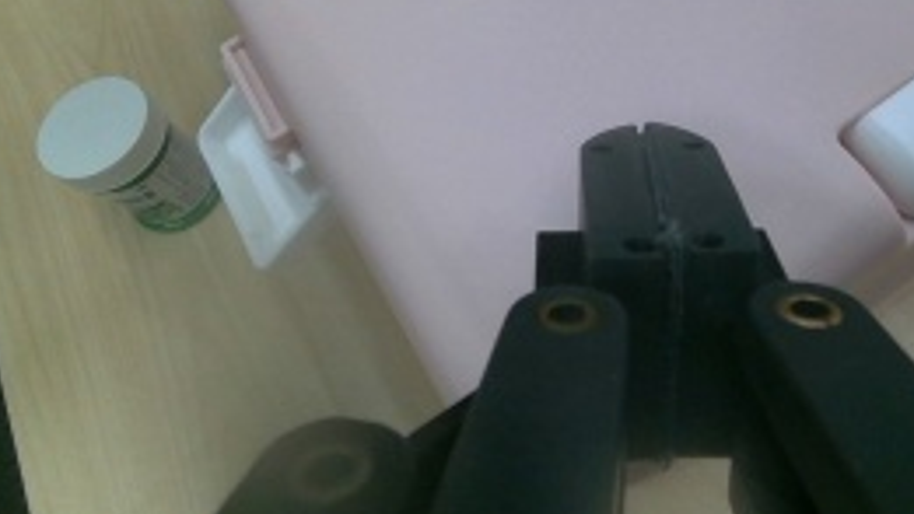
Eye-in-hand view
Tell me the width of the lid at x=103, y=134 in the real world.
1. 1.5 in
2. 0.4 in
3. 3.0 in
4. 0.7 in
1. 1.5 in

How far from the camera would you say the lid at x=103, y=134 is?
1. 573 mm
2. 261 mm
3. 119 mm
2. 261 mm

